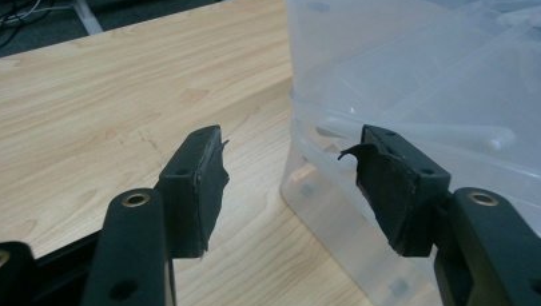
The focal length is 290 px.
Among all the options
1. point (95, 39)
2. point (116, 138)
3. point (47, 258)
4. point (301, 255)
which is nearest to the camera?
point (47, 258)

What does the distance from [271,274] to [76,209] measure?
0.18m

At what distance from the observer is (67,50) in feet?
1.26

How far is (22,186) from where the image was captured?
10.60 inches

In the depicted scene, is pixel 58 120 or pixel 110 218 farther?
pixel 58 120

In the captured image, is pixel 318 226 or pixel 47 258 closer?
pixel 47 258

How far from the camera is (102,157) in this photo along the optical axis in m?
0.30

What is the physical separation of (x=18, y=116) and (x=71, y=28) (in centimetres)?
148.1

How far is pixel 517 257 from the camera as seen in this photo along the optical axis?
55mm

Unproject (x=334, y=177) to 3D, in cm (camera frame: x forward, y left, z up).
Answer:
(20.2, -4.5, -1.7)

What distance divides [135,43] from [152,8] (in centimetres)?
149.2

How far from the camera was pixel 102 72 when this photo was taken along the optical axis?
367 millimetres

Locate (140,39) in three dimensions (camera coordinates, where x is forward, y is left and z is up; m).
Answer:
(0.416, 0.187, 0.164)

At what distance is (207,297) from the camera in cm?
23.2

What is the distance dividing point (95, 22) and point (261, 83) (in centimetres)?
150.1

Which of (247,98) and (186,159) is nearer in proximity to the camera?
(186,159)

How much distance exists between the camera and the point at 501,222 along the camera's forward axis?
64 millimetres

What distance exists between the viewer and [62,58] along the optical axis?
375mm

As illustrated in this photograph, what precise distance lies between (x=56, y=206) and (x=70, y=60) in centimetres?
21.3

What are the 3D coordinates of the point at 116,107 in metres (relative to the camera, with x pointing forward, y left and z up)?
(0.337, 0.179, 0.053)

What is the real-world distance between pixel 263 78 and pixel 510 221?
0.36 m

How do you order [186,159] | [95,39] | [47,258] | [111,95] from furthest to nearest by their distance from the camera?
[95,39]
[111,95]
[186,159]
[47,258]

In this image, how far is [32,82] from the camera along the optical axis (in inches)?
13.58
